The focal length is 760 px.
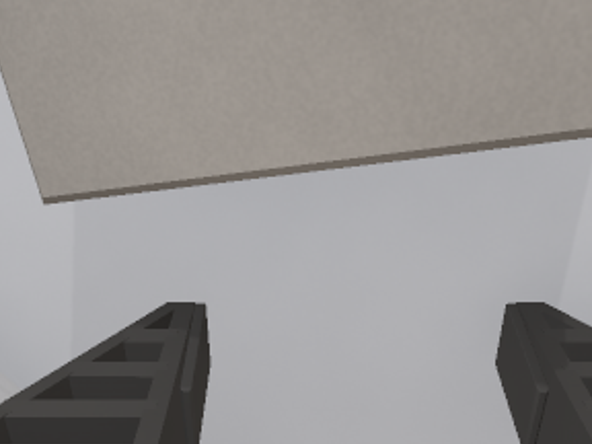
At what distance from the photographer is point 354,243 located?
0.453 feet

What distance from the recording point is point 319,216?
138 mm

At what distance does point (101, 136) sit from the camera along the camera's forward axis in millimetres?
101

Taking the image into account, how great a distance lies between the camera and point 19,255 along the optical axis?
16.0 centimetres

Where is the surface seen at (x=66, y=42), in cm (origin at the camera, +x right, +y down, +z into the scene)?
(-2.9, -2.3, 9.7)

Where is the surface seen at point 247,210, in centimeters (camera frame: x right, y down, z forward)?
(-0.9, -0.2, 14.2)

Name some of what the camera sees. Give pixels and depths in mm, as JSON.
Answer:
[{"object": "tray", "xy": [301, 262], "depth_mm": 142}]

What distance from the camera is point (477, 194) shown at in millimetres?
129

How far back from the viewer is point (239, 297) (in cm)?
14.9

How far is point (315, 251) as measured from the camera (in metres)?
0.141

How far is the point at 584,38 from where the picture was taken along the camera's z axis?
80 millimetres
